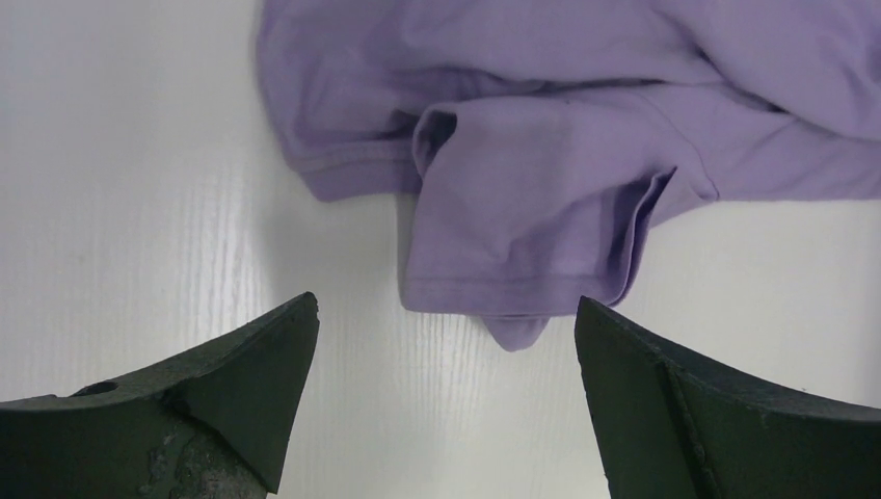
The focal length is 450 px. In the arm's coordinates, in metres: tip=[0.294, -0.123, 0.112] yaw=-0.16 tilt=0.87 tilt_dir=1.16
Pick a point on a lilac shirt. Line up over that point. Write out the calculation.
Lilac shirt: at (570, 116)
Spot straight below the gripper: (393, 274)
Error right in the image ~ 0.074 m
Error up in the image ~ 0.079 m
Image right, in the arm's axes = (cos(yaw), sin(yaw)) = (cos(-0.16), sin(-0.16)) = (0.987, -0.159)
Image up, in the arm's axes = (-sin(yaw), cos(yaw)) = (0.159, 0.987)
Move = error right * image right + error up * image up = 0.074 * (0.987, -0.159) + 0.079 * (0.159, 0.987) = (0.086, 0.066) m
Goal = tip + move = (0.294, -0.123) + (0.086, 0.066) = (0.380, -0.057) m
Distance to move = sqrt(0.086**2 + 0.066**2) = 0.108 m
Already lined up (within 0.02 m)? 0.108 >= 0.02, so no
